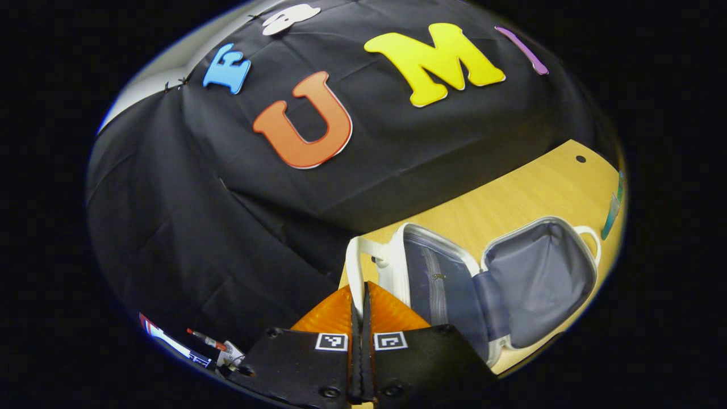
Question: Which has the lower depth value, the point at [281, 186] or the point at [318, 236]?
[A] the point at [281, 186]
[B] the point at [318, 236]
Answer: A

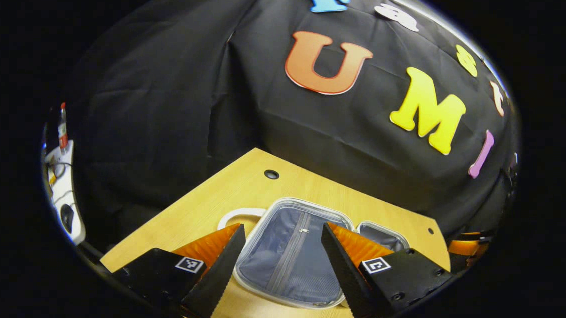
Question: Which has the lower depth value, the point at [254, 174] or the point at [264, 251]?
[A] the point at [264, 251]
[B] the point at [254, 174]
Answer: A

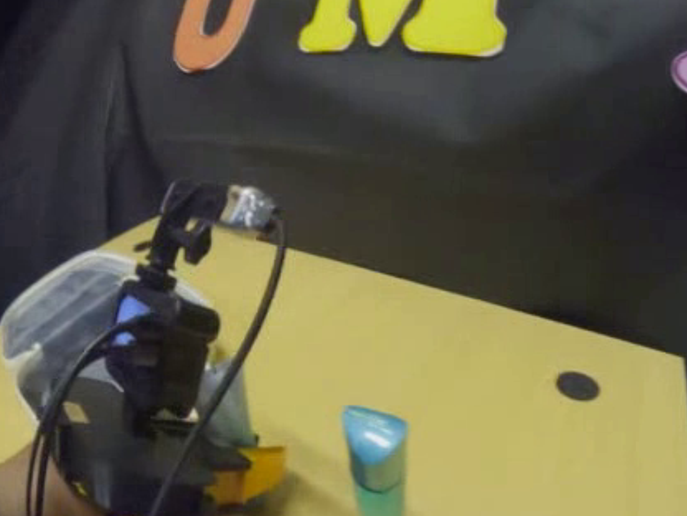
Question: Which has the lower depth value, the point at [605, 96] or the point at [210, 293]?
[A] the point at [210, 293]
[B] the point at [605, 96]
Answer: B

